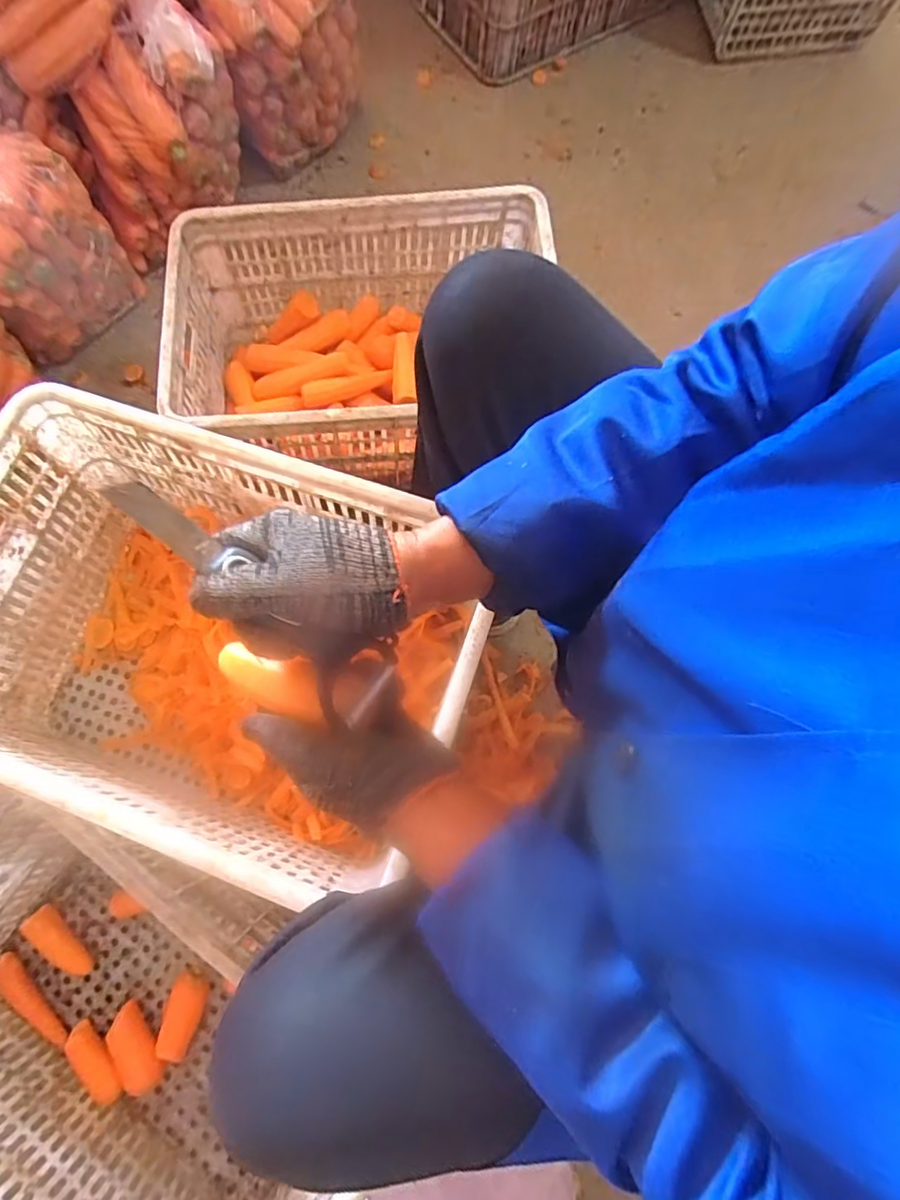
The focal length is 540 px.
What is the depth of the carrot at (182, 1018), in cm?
70.1
